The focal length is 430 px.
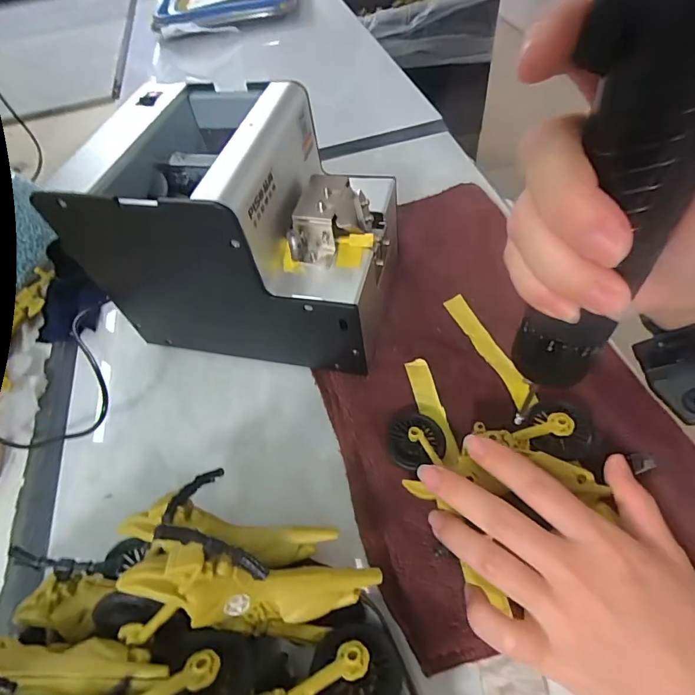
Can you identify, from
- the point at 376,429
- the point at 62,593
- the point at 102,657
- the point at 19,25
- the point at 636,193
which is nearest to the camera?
the point at 636,193

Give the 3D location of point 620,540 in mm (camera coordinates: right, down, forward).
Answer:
(123, 87, 196)

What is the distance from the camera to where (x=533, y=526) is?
20.3 centimetres

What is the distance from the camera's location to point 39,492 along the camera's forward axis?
0.29 metres

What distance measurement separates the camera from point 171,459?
0.30 metres

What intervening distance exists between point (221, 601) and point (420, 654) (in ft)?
0.34

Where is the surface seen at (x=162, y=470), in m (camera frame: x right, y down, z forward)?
(-0.125, 0.083, 0.292)

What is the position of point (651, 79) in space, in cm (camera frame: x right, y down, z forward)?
(8.1, -7.2, 11.7)

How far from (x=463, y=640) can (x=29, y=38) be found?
3.807 ft

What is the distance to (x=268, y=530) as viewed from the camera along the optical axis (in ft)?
0.71

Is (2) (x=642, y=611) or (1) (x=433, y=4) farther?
(1) (x=433, y=4)

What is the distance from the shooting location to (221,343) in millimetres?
325

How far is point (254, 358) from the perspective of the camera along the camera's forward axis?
1.069 ft

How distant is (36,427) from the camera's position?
1.061 feet

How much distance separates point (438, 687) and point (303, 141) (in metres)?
0.32

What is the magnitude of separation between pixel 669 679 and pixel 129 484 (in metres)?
0.30

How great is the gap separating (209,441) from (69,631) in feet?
0.40

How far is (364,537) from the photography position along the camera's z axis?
9.79 inches

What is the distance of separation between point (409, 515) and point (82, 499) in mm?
211

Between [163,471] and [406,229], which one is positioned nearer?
[163,471]

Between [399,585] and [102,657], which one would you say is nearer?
[102,657]

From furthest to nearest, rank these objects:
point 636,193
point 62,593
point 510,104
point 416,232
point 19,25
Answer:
point 510,104 → point 19,25 → point 416,232 → point 62,593 → point 636,193

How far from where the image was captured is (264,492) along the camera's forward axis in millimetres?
278
